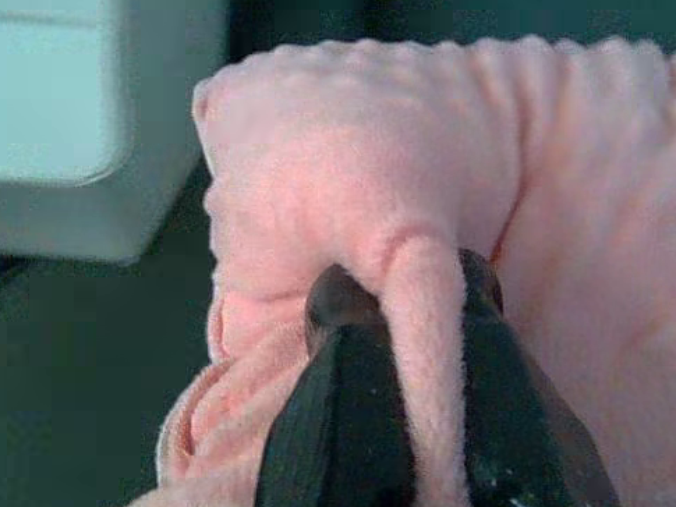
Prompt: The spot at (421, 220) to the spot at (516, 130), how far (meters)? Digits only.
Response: 0.058

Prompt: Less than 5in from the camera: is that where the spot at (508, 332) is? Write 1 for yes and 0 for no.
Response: 1

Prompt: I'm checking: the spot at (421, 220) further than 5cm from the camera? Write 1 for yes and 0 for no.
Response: 1

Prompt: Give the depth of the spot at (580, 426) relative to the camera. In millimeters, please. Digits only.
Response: 64

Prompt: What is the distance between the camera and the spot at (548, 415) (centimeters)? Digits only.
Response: 6.2

